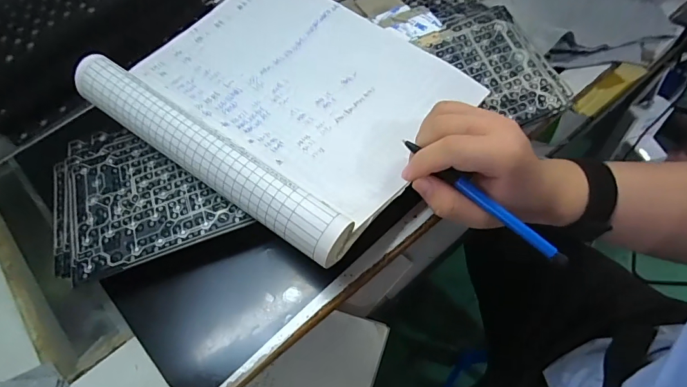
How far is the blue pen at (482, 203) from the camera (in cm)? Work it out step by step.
Edges: (404, 142), (566, 262)
True size parallel to the image plane ≈ 14.4 cm
Size in pixels = √((566 - 404)² + (262 - 142)²) = 202 px
Focal length ≈ 390 px
Depth = focal length · true size / size in pixels = 390 · 14.4 / 202 = 27.8 cm
